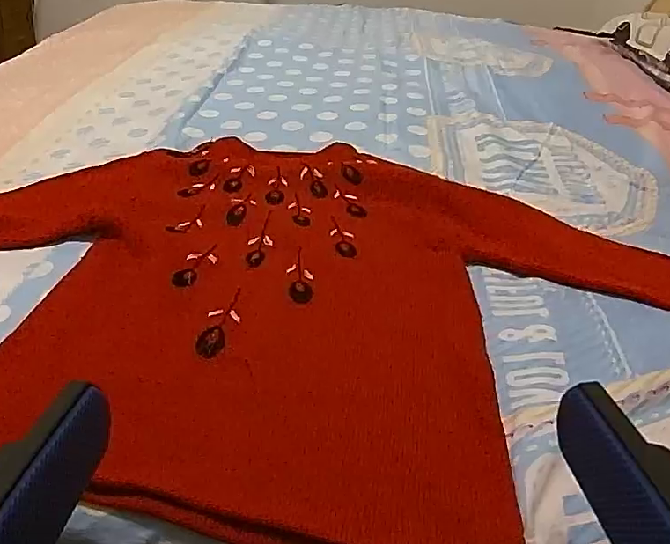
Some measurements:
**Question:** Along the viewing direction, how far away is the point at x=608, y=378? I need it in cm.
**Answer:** ~35.5 cm

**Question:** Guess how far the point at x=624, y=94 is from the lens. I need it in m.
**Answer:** ~0.981 m

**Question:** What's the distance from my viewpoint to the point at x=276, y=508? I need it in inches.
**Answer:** ~10.5 in

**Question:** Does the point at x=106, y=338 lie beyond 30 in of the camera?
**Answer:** no

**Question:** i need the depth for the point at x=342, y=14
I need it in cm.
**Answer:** ~137.6 cm

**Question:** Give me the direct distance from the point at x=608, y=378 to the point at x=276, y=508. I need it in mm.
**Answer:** ~249 mm

